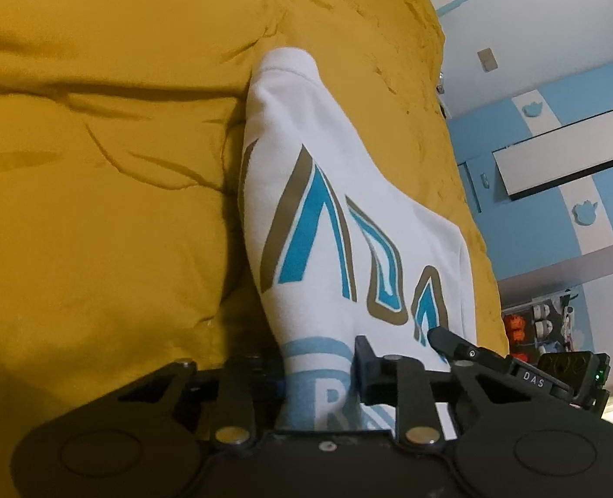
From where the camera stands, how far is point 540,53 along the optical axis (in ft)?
3.983

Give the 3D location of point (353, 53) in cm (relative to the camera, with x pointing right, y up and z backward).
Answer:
(5.1, 22.7, -32.1)

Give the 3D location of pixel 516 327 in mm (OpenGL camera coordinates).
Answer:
(1130, -418, -1428)

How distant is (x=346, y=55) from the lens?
0.979ft

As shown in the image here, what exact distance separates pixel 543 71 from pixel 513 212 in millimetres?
974

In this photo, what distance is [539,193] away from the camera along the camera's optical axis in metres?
1.276

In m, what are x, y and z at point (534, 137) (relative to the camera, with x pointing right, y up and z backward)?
(1.227, 0.627, -1.355)

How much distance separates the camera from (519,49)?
1.236 meters

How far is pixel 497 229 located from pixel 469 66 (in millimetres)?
941

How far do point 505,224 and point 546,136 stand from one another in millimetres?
587

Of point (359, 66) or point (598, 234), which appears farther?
point (598, 234)

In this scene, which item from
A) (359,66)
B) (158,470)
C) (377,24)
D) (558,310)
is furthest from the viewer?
(558,310)

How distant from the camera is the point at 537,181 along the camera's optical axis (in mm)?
1280

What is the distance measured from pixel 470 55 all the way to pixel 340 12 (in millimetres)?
1504

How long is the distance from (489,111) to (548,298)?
114.9cm

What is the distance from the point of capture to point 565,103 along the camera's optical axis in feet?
4.099

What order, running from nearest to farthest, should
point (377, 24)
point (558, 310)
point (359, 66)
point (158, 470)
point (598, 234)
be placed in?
point (158, 470), point (359, 66), point (377, 24), point (598, 234), point (558, 310)

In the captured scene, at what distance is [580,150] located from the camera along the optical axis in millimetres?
1136

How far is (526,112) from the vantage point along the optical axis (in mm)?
1426

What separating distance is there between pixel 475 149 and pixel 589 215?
76.2 cm

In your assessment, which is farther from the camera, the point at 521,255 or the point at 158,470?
the point at 521,255

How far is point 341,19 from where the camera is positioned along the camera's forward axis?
1.142ft
